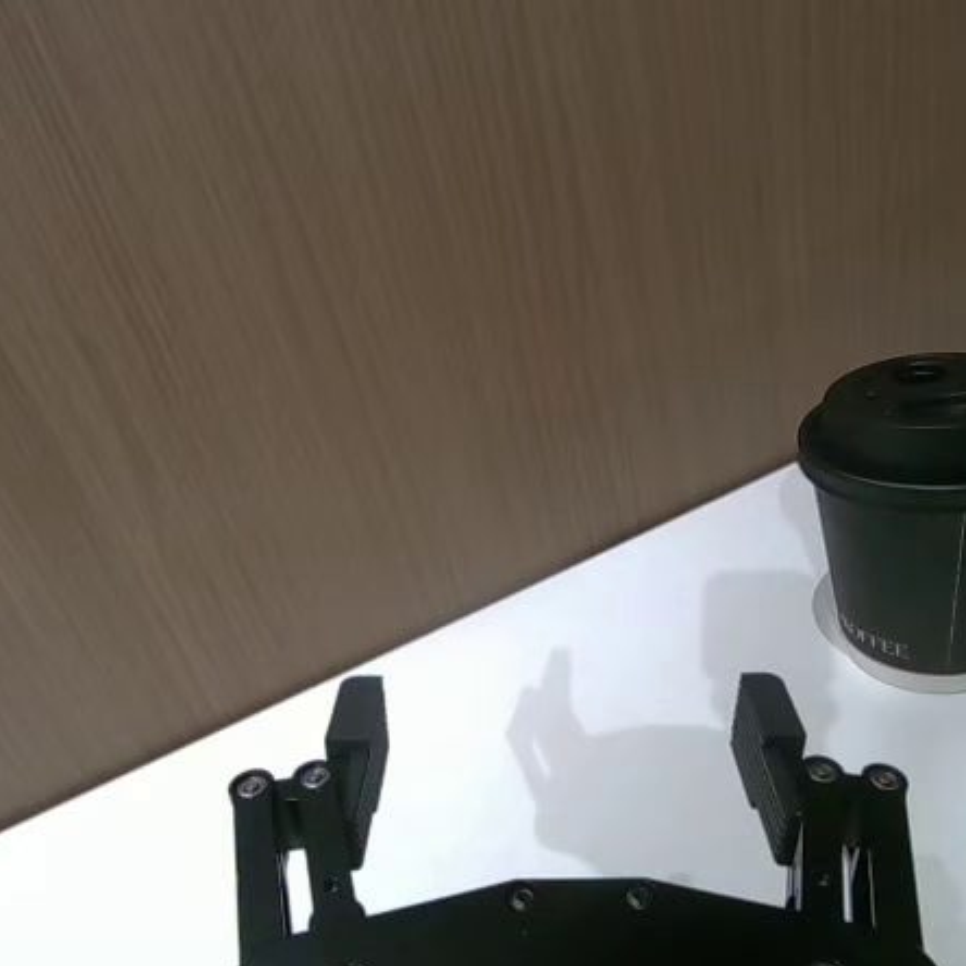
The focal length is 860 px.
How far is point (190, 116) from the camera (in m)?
0.292
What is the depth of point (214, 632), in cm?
36.8
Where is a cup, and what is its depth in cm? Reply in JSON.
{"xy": [945, 525], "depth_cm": 26.4}
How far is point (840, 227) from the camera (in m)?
0.439
